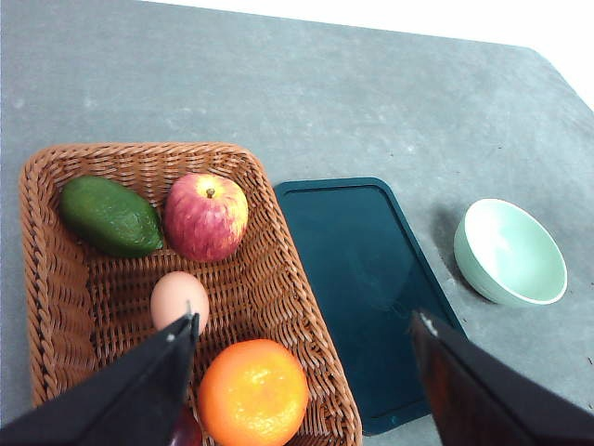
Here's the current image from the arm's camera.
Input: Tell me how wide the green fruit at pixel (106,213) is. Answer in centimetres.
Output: About 5 cm.
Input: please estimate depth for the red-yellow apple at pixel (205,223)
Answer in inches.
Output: About 13 in.
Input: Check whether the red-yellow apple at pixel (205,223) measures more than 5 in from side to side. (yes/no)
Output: No.
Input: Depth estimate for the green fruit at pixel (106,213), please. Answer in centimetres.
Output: About 33 cm.
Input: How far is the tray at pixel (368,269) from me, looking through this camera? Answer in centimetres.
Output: About 46 cm.
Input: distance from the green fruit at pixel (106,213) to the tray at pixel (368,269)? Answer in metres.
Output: About 0.27 m.
